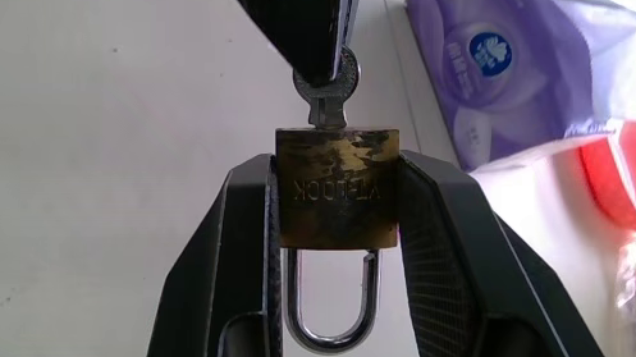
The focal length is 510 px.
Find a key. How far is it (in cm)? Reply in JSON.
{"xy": [326, 99], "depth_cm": 10.0}
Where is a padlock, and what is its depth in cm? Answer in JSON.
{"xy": [335, 173], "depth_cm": 9.5}
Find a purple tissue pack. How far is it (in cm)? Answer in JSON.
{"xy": [506, 55], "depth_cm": 27.6}
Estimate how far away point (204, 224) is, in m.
0.07
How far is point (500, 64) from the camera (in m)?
0.28
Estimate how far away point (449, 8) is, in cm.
29.8
